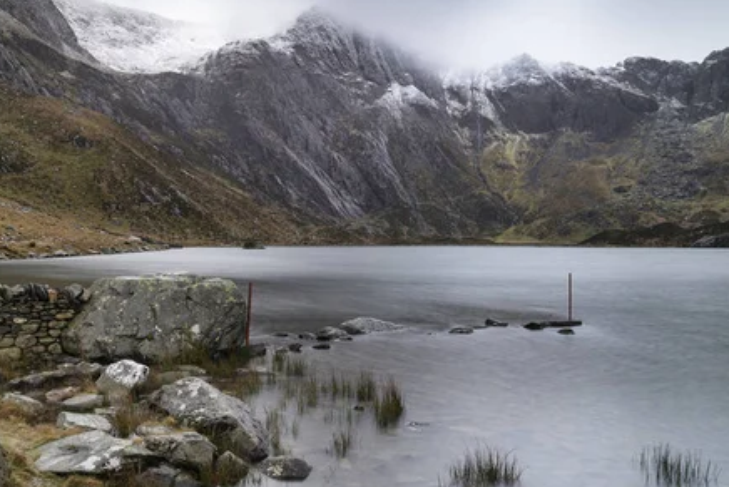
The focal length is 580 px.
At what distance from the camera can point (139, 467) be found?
9.91m

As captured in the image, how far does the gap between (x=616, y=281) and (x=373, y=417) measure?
66.4 meters

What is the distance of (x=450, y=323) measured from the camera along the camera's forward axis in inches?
1440

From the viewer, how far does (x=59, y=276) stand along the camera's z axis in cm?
4566

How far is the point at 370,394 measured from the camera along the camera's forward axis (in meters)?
17.6

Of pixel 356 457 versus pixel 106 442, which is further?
pixel 356 457

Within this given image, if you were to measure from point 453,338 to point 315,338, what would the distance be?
23.8 ft

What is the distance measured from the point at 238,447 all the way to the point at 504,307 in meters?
37.6

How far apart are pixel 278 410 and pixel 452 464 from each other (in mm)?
5284

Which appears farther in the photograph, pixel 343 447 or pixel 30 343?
pixel 30 343

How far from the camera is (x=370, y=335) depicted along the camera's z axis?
30985 mm

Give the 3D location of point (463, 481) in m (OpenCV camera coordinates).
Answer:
(1.87, 4.51, 11.36)

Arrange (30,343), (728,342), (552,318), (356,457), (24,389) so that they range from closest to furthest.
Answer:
(356,457), (24,389), (30,343), (728,342), (552,318)

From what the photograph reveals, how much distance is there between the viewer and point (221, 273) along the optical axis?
6646 centimetres

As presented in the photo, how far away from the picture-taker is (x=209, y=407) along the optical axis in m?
12.9

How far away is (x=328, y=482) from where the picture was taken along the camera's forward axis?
1094 centimetres

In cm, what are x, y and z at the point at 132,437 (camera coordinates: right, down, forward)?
(-456, 382, 1123)

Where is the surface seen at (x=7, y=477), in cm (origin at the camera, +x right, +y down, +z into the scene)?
(-549, 361, 867)

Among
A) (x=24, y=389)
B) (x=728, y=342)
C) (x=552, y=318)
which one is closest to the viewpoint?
(x=24, y=389)

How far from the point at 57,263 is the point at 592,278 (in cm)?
6765

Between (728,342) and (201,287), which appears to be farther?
(728,342)

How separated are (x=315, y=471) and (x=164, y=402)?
4349 mm

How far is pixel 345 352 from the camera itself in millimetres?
25849
